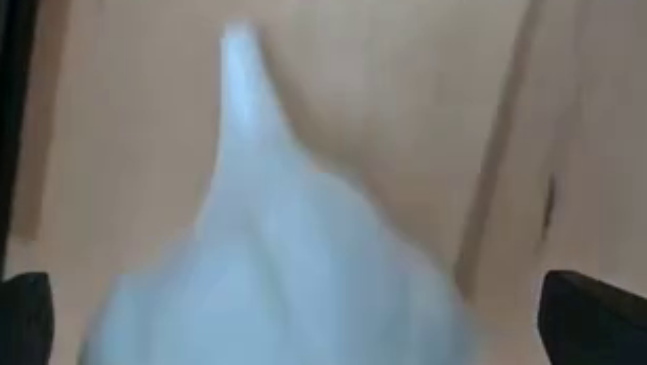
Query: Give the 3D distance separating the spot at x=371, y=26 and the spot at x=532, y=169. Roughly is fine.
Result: around 38mm
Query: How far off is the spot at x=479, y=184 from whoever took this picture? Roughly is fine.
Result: around 128mm
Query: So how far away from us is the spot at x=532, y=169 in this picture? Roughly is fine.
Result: around 126mm
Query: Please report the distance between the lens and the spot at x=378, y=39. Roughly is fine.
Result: around 127mm
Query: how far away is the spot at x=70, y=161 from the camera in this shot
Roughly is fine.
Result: around 141mm
